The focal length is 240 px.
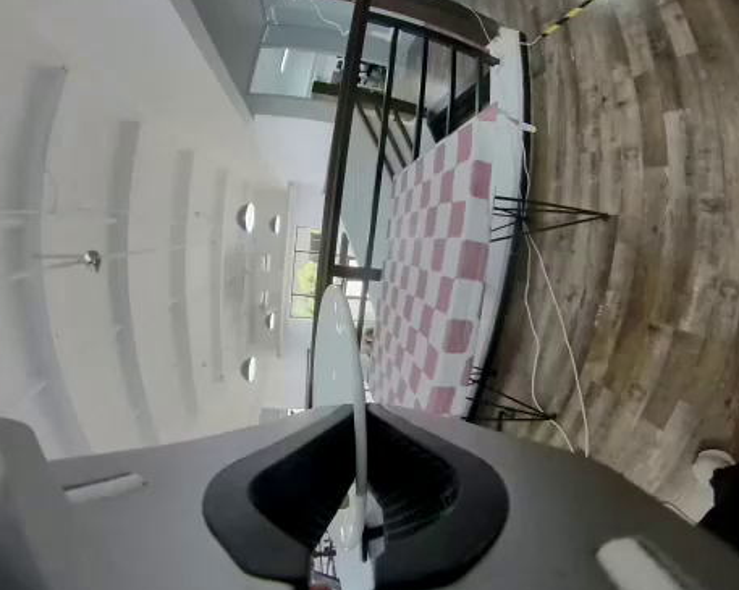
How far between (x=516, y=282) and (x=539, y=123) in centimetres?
91.1

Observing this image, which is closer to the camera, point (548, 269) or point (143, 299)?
point (548, 269)

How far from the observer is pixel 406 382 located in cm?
76.2

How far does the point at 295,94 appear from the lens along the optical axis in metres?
3.067

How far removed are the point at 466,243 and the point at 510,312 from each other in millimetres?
996

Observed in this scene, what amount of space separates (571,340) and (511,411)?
493 millimetres

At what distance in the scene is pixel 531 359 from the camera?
3.628ft

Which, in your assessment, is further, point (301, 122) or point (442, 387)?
point (301, 122)

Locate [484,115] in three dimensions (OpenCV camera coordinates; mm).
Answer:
(267, -408, 451)

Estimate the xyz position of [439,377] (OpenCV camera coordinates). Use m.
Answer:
(0.170, 0.203, 0.577)

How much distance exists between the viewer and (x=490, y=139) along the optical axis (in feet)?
1.502

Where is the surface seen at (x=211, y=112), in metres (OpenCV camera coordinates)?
(-1.925, -2.200, 2.189)

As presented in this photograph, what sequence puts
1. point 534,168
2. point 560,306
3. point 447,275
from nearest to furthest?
point 447,275
point 560,306
point 534,168

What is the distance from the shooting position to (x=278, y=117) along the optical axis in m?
2.927

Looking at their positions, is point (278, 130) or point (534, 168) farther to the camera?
point (278, 130)

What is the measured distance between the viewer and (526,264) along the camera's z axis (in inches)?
46.26

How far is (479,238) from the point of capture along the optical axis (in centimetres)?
50.6

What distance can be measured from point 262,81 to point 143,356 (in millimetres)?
4714

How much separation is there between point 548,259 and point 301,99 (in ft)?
12.556

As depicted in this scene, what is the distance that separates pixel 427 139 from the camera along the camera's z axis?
249.9 centimetres

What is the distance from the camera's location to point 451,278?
0.547 metres

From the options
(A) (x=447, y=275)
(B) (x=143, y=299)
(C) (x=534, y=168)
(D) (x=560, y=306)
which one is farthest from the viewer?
(B) (x=143, y=299)

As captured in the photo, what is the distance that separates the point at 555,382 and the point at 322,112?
13.348 ft
